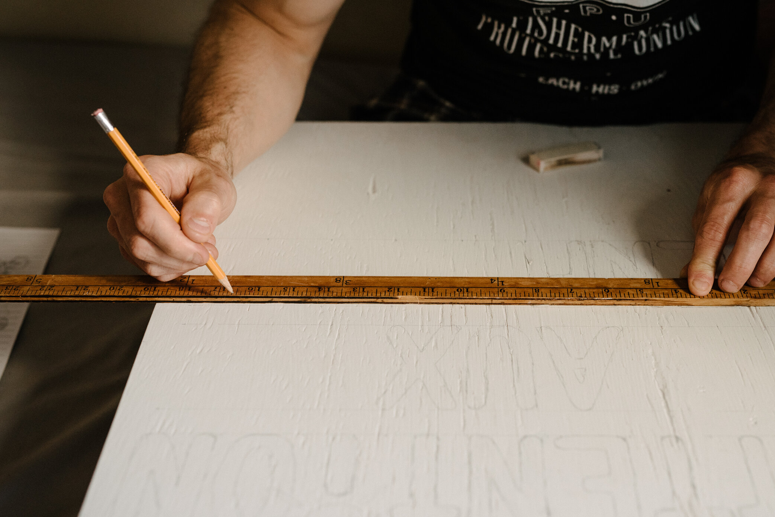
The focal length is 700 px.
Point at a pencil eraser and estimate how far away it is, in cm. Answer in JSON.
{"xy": [566, 156], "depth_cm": 57.7}
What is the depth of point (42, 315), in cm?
60.3
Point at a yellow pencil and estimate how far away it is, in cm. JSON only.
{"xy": [153, 186], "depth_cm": 43.0}
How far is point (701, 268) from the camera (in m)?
0.460
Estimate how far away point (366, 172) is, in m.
0.577
